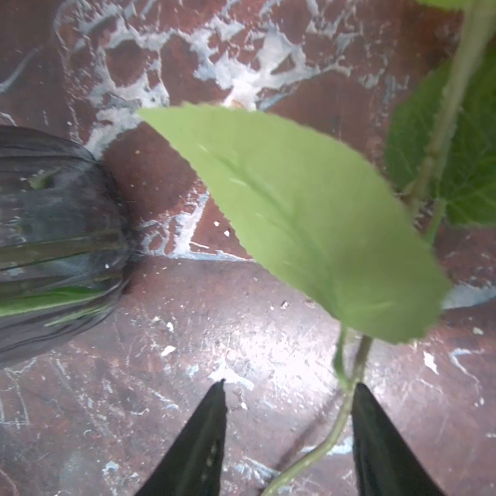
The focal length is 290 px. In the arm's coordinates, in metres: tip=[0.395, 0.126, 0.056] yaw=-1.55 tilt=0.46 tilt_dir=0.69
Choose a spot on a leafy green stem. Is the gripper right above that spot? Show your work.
Leafy green stem: pixel (364, 347)
Going straight down, the gripper lands at: (315, 339)
Offset right in the image ≈ 0.022 m
Offset up in the image ≈ 0.000 m
Image right, in the arm's axes = (cos(yaw), sin(yaw)) = (cos(-1.55), sin(-1.55)) = (0.021, -1.000)
Image up, in the arm's axes = (-sin(yaw), cos(yaw)) = (1.000, 0.021)
Move = offset right · image right + offset up · image up = 0.022 · (0.021, -1.000) + 0.000 · (1.000, 0.021) = (0.000, -0.022) m
New position = tip + move = (0.395, 0.126) + (0.000, -0.022) = (0.395, 0.104) m
Length of the move = √(0.000² + (-0.022)²) = 0.022 m
Lined up (within 0.02 m)? 0.022 ≥ 0.02, so no
